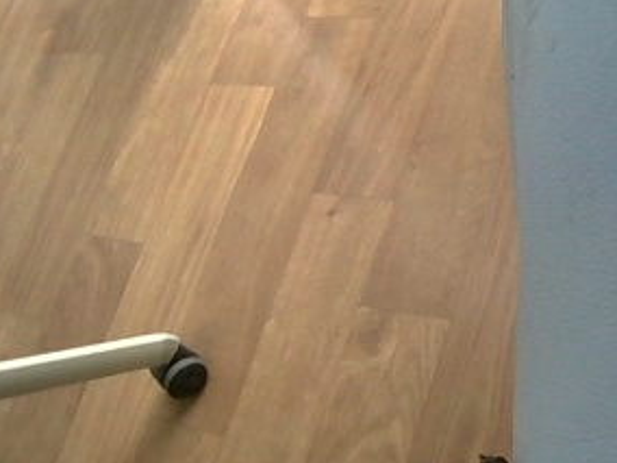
Input: I want to know how far pixel x=227, y=159 is from the camera. Reply in plain English.
Output: The camera sees pixel x=227, y=159 at a depth of 39.3 inches.
Input: Check which of pixel x=18, y=22 and pixel x=137, y=422 is farther from the camera. Reply in plain English.
Output: Comparing pixel x=18, y=22 with pixel x=137, y=422, the object at greater depth is pixel x=18, y=22.
Input: For the log: distance between pixel x=137, y=422 and pixel x=300, y=201? Reply in plain English.
Output: Taking depth into account, pixel x=137, y=422 and pixel x=300, y=201 are 10.9 inches apart.
Input: What's the camera's distance to pixel x=300, y=201? Reply in plain English.
Output: Measured from the camera, pixel x=300, y=201 is 36.1 inches away.
Input: In terms of distance from the camera, does pixel x=570, y=61 exceed pixel x=148, y=311? Reply YES or NO.
Output: NO
Input: Check whether the distance from the camera to pixel x=74, y=35 is below 30 inches. Reply YES or NO.
Output: NO
Input: How far are pixel x=570, y=61 and pixel x=148, y=311 from each other? Reply in plain English.
Output: The estimated distance from pixel x=148, y=311 to pixel x=570, y=61 is 35.3 inches.
